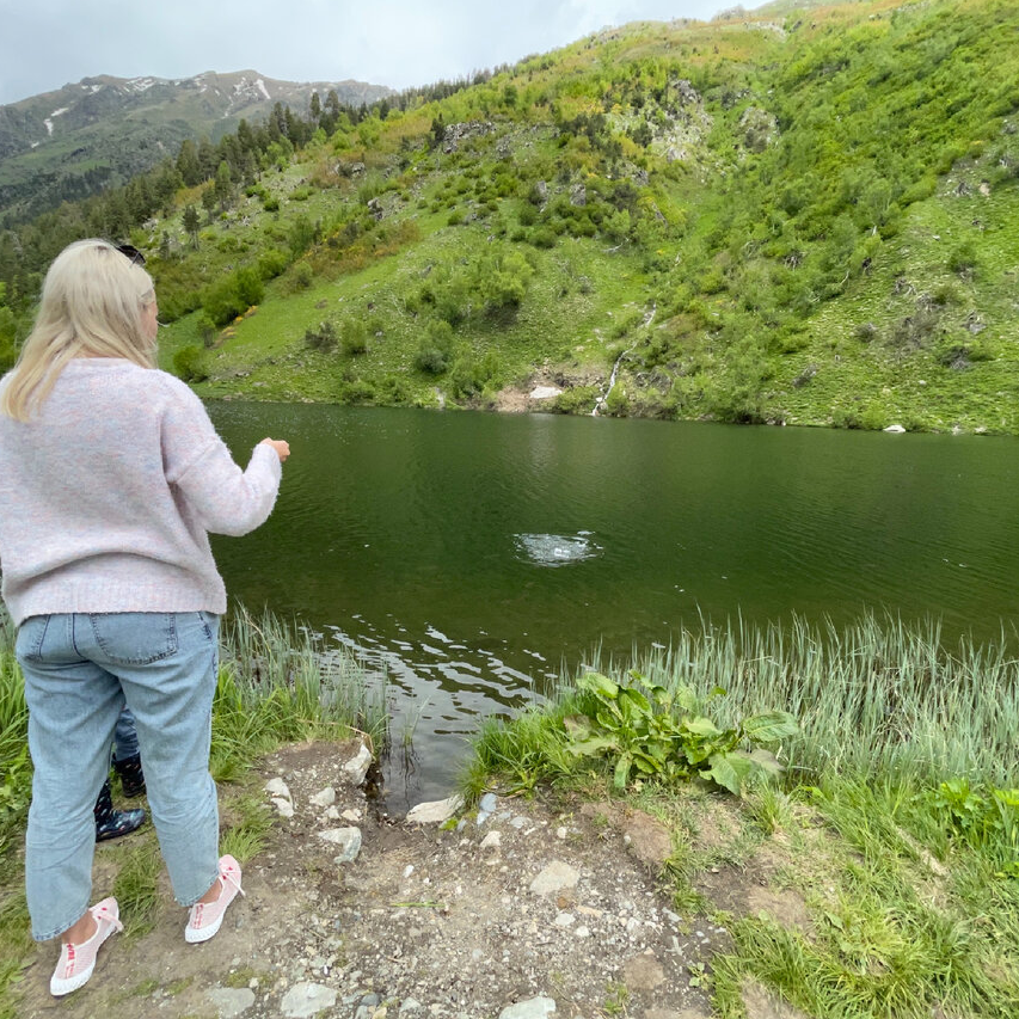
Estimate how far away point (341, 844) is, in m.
3.732
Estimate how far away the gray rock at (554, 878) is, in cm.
323.6
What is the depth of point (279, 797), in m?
4.055
